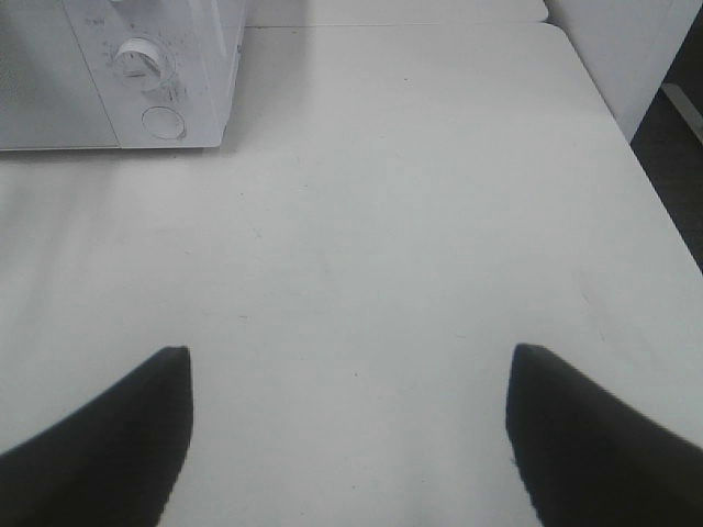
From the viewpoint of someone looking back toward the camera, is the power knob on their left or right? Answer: right
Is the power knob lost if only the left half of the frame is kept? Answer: no
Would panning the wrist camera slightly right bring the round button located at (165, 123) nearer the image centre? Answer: no
